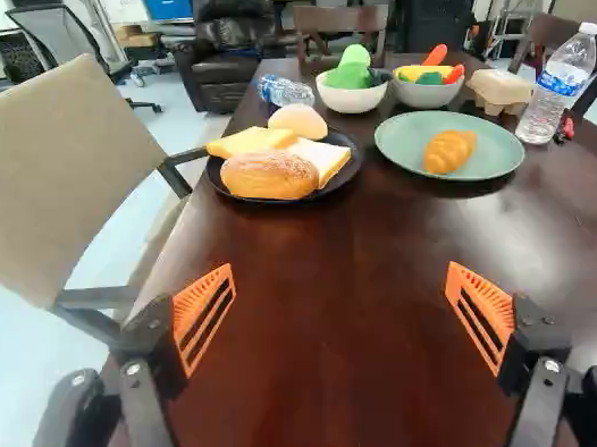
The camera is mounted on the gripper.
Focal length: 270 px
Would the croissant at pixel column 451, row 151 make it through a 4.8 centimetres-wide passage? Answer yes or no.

No

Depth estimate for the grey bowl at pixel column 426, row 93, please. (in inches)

23.3 inches

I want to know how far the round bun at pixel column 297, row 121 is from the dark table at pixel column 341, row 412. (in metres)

0.435 metres

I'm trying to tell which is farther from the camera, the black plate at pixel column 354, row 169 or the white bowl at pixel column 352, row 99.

The white bowl

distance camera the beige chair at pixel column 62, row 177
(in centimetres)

47.1 centimetres

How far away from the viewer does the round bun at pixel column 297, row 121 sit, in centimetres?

48.9 centimetres

